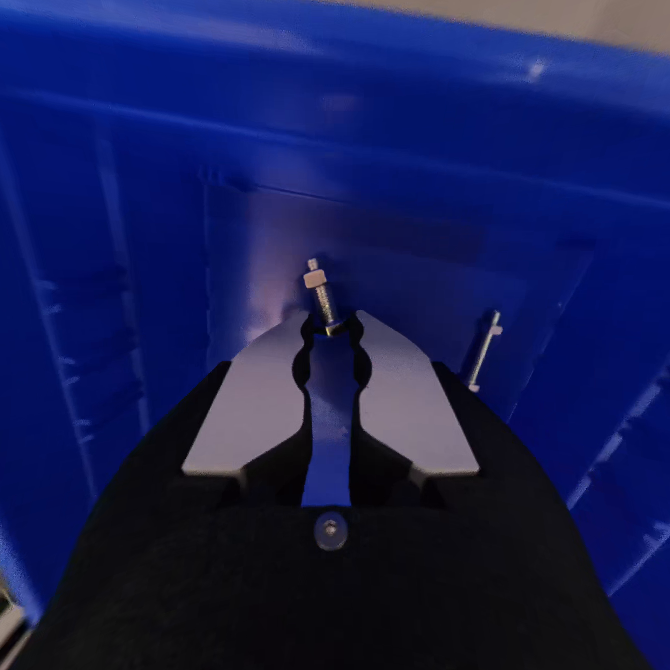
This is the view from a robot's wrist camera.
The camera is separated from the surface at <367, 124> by 1.9 in.
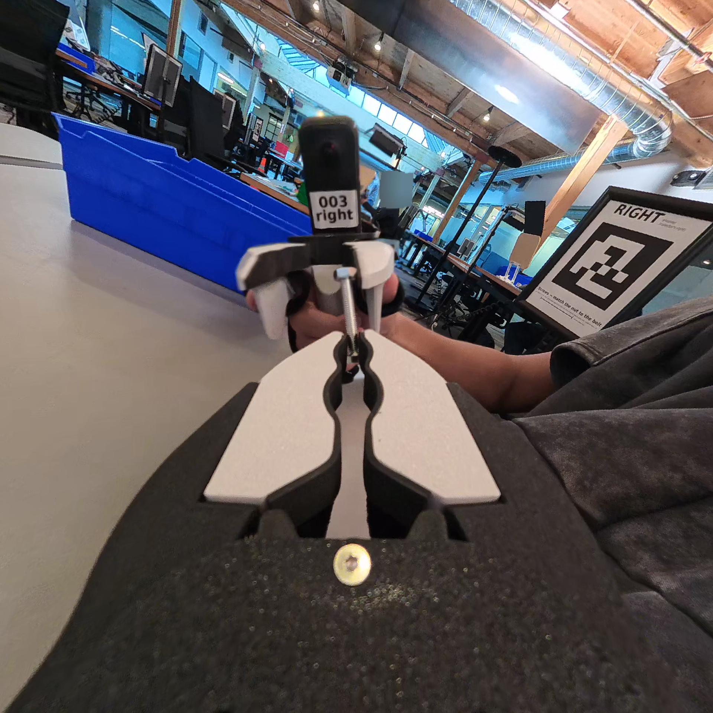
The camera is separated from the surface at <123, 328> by 9.6 in.
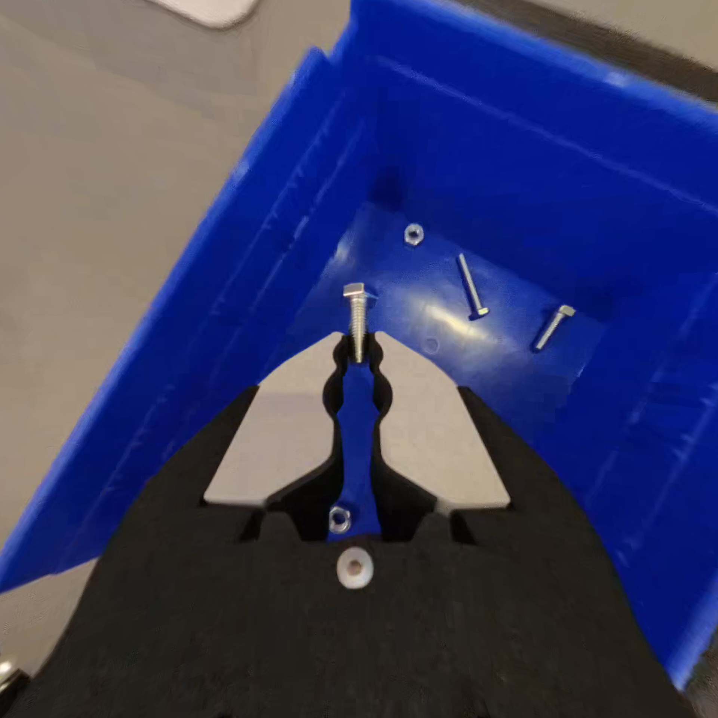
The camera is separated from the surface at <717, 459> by 4.3 in.
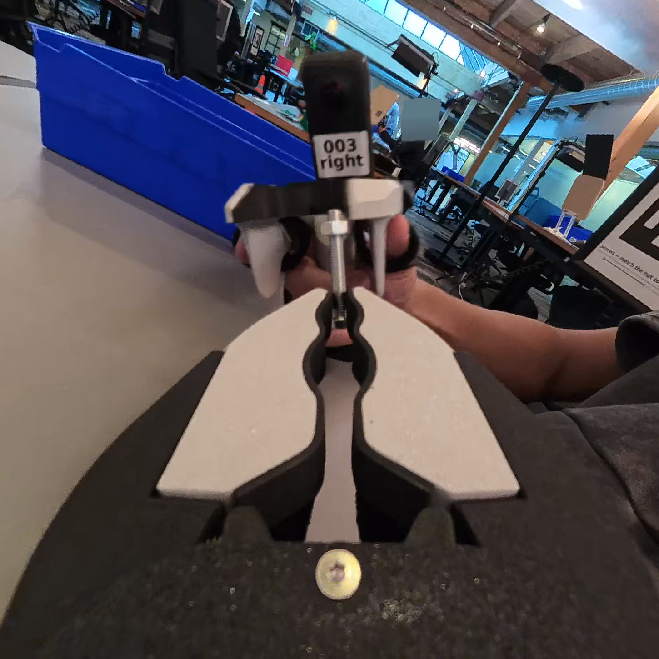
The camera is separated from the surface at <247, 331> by 4.0 in.
